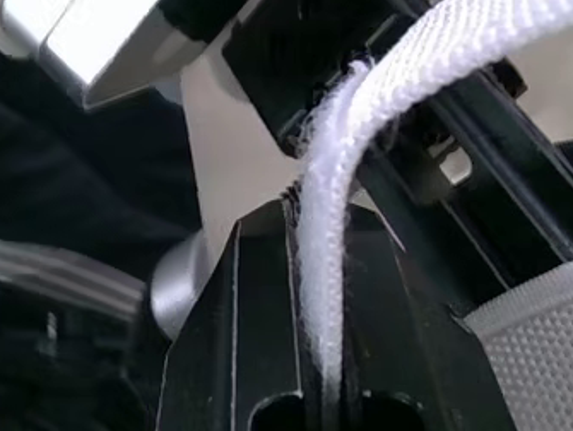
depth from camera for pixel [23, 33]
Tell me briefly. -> Roughly 0.083 m from the viewpoint.
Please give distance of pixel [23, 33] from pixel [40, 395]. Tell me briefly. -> It comes to 0.243 m.
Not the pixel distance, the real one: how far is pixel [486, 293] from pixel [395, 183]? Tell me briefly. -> Around 0.025 m.
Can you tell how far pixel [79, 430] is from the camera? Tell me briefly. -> 0.296 m or so.
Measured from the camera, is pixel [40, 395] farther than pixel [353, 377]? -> Yes.
